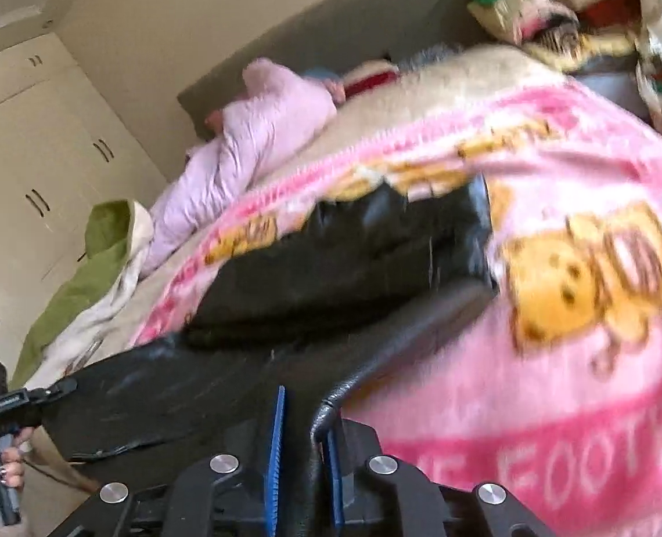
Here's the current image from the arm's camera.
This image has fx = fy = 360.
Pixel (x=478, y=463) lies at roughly 21.5 cm from the camera.
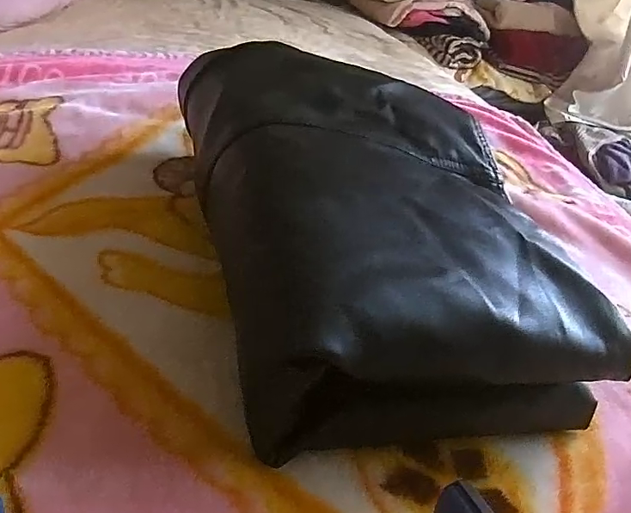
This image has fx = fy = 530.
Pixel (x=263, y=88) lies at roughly 33.0 cm from the camera.
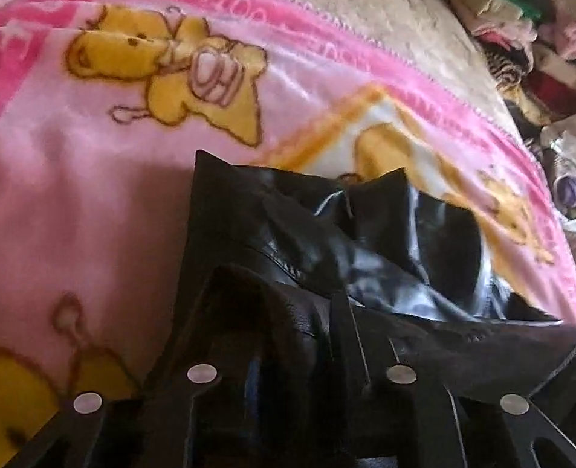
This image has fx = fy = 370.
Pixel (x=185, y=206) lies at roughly 26.3 cm from the camera.
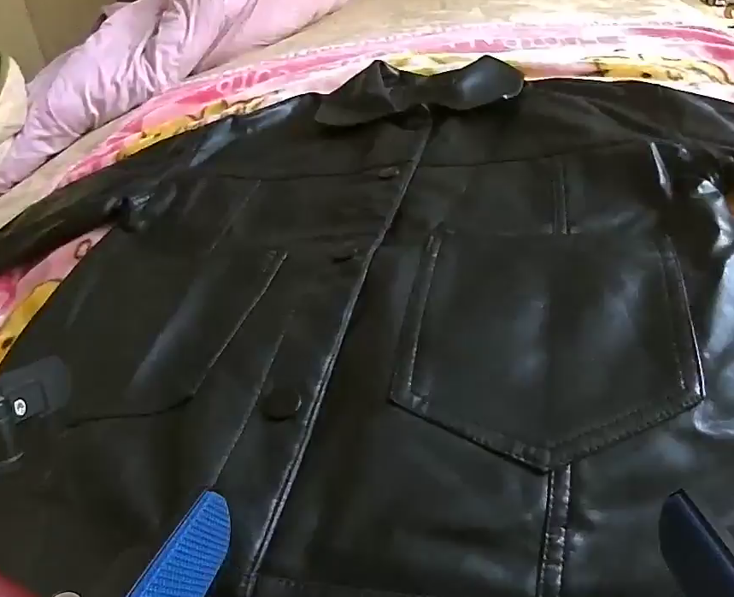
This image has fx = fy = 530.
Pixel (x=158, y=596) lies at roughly 7.8 cm from the camera.
